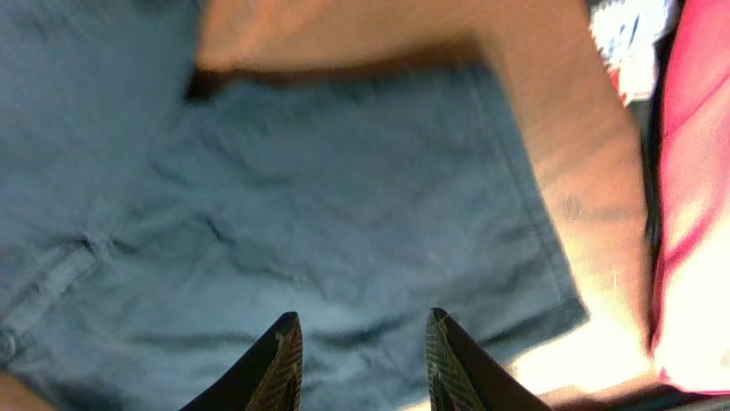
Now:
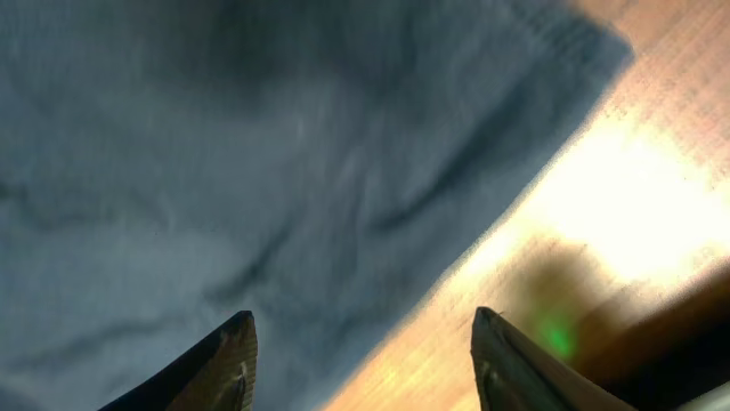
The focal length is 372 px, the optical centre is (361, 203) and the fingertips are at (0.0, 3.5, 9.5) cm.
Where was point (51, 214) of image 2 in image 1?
[250, 263]
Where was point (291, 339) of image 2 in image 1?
[378, 382]
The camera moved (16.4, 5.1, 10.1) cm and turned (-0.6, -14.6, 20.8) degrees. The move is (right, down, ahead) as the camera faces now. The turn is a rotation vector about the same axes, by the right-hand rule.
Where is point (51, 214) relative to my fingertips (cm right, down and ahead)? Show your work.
Match in image 1: (250, 263)
Lens distortion: small
Without the rotation = (250, 263) rotated by (0.6, 14.6, -20.8) degrees = (372, 275)
Disparity in x = 372 − 51 = 321 px
Pixels from centre = 372 − 361 = 11 px
Depth = (focal length × move right − pixels from centre × move ahead) / disparity = (372 × 16.4 − 11 × 10.1) / 321 = (6100.8 − 111.1) / 321 = 5989.7 / 321 = 18.7 cm
Right of the camera ≈ -15.8 cm
Down from the camera ≈ 0.5 cm
Offset = (right, down, depth) − fingertips = (-15.8, 0.5, 18.7) − (0.0, 3.5, 9.5) = (-15.8, -3.0, 9.2) cm
Between the fingers? no
